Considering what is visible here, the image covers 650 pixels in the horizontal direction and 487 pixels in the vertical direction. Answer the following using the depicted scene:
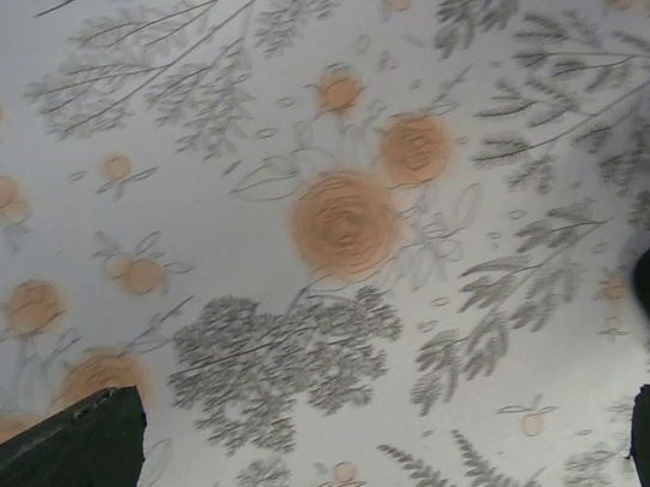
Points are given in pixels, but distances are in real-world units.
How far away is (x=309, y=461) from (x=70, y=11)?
0.640 ft

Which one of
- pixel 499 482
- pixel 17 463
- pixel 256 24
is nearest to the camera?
pixel 17 463

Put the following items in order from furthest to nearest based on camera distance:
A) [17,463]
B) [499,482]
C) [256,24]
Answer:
1. [256,24]
2. [499,482]
3. [17,463]

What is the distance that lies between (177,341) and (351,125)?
105 mm

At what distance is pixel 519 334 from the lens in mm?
198

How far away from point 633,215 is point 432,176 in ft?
0.284

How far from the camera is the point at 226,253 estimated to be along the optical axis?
0.200m

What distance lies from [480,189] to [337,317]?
0.250 feet

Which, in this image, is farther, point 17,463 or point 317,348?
point 317,348

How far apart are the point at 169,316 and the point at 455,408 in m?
0.111

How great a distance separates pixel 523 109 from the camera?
8.24 inches

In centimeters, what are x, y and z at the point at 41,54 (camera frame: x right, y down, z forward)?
(-10.9, -7.3, 20.9)

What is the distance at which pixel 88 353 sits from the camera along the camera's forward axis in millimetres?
196

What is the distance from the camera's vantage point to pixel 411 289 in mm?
200

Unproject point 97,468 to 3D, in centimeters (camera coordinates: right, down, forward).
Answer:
(-3.5, 3.5, 8.6)

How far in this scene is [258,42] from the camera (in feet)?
0.692

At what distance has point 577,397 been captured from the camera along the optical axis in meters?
0.195

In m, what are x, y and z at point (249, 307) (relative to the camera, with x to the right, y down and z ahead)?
(-0.028, 0.024, 0.198)

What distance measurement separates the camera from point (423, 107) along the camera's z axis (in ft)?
0.684

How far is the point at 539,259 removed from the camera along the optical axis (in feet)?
0.662

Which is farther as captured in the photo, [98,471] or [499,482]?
[499,482]

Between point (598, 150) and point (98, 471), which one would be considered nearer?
point (98, 471)

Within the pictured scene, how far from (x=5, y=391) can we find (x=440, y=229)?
167mm
